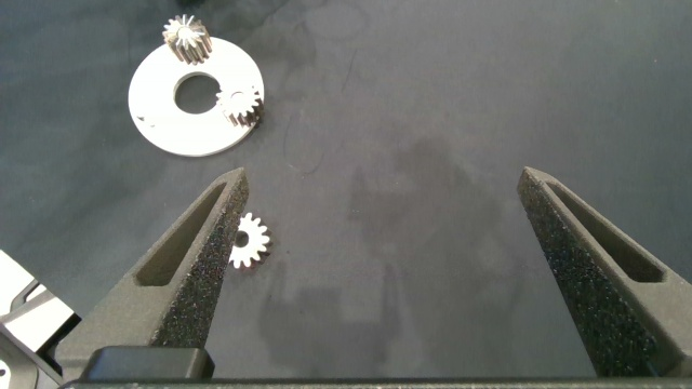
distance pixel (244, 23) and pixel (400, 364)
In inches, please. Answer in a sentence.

The straight-line distance between pixel (244, 23) and pixel (400, 364) is 15.9 in.

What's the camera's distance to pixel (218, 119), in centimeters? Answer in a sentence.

From the lens, pixel (218, 119) is about 36.5 cm away.

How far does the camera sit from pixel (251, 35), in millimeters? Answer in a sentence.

The distance from the camera to pixel (251, 35) is 401 mm.

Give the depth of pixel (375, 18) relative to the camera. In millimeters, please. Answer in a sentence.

From the viewpoint of this photo, pixel (375, 18) is 418 mm away.

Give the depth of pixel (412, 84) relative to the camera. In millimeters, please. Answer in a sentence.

The camera is separated from pixel (412, 84) by 401 mm.

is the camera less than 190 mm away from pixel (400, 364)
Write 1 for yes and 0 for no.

0

